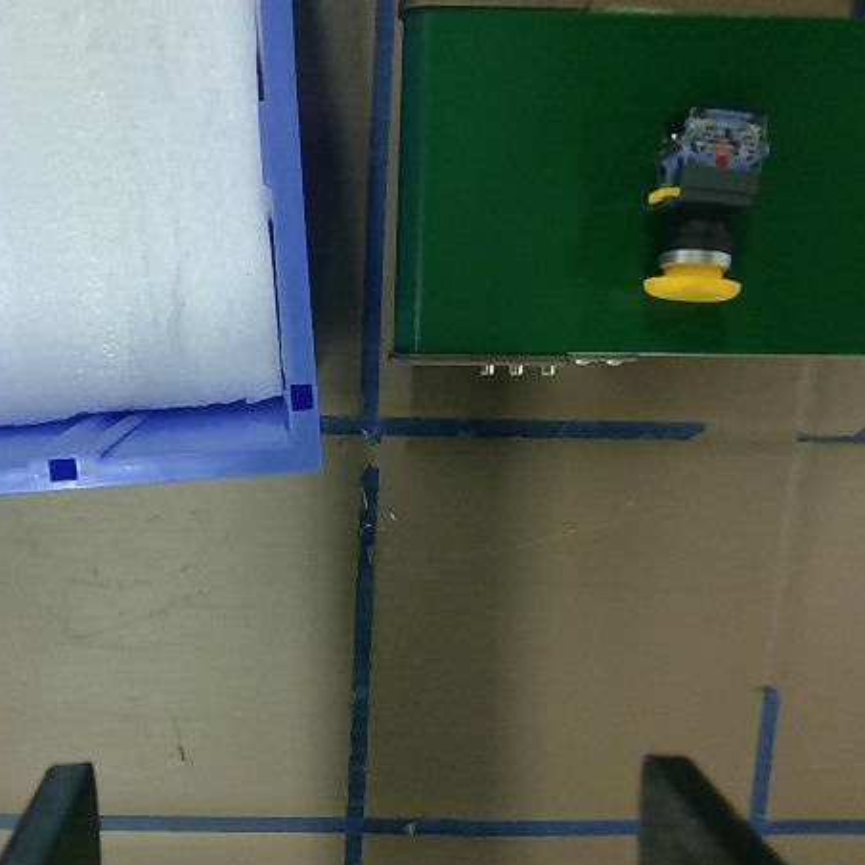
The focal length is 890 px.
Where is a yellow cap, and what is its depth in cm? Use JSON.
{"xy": [689, 282], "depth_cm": 39.2}
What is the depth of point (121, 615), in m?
0.507
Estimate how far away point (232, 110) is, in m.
0.416
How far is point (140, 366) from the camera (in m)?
0.440
